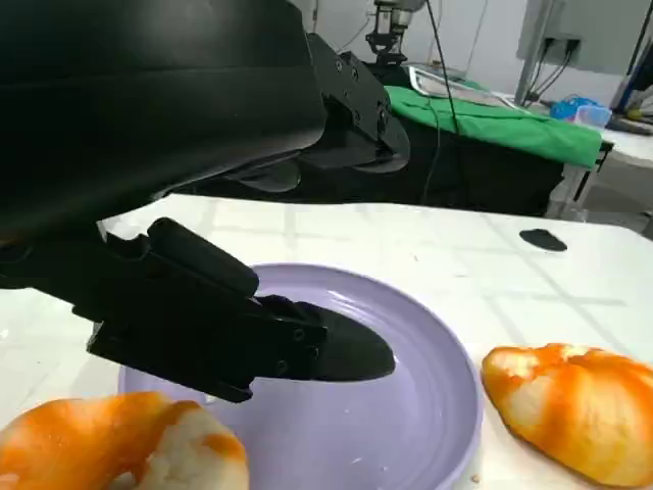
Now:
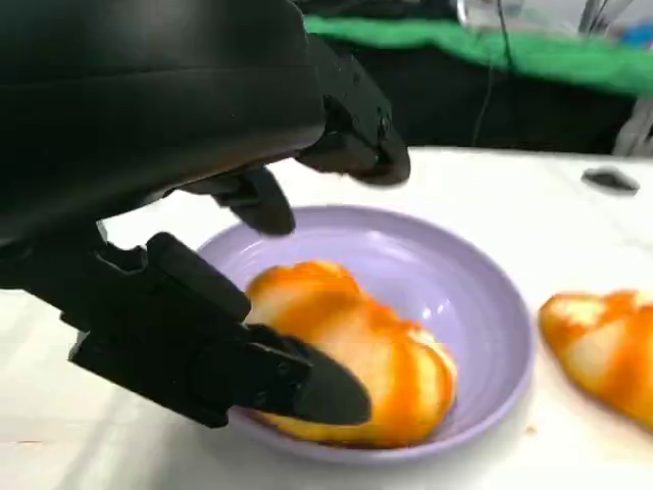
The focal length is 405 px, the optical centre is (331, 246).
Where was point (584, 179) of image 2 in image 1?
[520, 237]
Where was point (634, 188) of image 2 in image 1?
[563, 247]
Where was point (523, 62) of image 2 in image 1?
[467, 126]
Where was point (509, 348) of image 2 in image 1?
[455, 401]
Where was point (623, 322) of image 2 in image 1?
[554, 373]
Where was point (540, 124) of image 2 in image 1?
[483, 183]
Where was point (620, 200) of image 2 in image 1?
[552, 259]
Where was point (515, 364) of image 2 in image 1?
[460, 417]
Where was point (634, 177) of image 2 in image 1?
[563, 236]
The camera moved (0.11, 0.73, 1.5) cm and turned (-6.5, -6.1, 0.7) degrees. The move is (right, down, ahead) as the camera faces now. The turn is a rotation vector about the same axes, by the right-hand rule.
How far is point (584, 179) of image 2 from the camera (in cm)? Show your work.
Match in image 1: (520, 237)
Lens distortion: small
Corrected for the turn = (520, 237) rotated by (6.5, 6.1, -0.7) degrees = (577, 186)
Disparity in x = 577 - 584 = -7 px, too small to triangulate
Depth by eye ~ 46.1 cm
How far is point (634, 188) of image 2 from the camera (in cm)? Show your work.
Match in image 1: (563, 247)
Lens distortion: small
Corrected for the turn = (563, 247) rotated by (6.5, 6.1, -0.7) degrees = (626, 196)
Disparity in x = 626 - 634 = -8 px, too small to triangulate
Depth by eye ~ 45.0 cm
